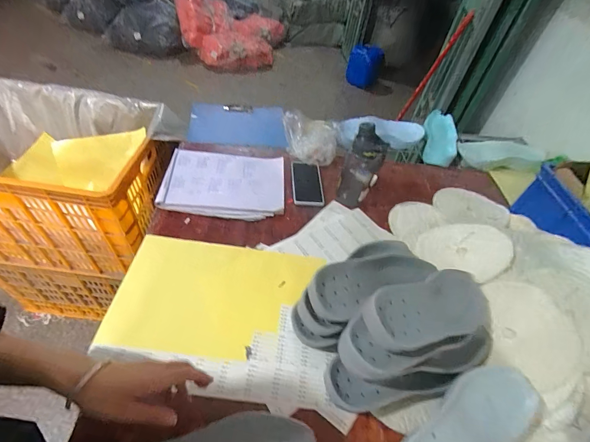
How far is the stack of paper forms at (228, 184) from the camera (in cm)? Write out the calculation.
Edge pixels: (162, 181), (284, 191)
True size parallel to the image plane ≈ 32.1 cm
Apparent size = √((284 - 162)² + (191 - 181)²) = 122 px
Focal length ≈ 310 px
Distance from the camera = focal length × true size / apparent size = 310 × 32.1 / 122 = 81.6 cm
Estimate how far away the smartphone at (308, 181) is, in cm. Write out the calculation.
Edge pixels: (305, 163), (308, 206)
True size parallel to the image plane ≈ 12.0 cm
Apparent size = √((308 - 305)² + (206 - 163)²) = 43 px
Distance from the camera = focal length × true size / apparent size = 310 × 12.0 / 43 = 86.5 cm
